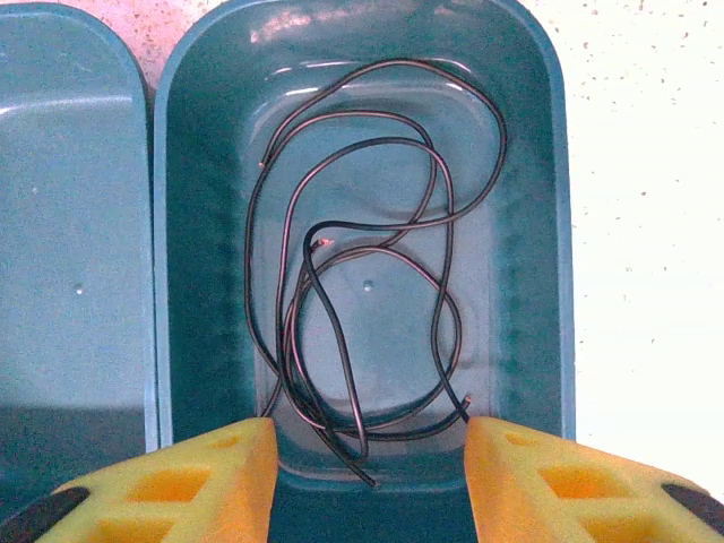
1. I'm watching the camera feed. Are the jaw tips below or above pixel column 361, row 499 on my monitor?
In the shot, the jaw tips are above pixel column 361, row 499.
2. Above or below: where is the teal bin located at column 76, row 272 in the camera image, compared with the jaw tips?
The teal bin located at column 76, row 272 appears above the jaw tips in the camera image.
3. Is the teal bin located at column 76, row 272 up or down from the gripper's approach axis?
In the gripper's own frame, pointing straight at the teal bin located at column 76, row 272 requires the gripper to move down.
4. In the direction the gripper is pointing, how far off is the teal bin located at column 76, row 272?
Around 158 millimeters to go.
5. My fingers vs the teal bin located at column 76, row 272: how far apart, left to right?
167 millimeters left to line up with the teal bin located at column 76, row 272.
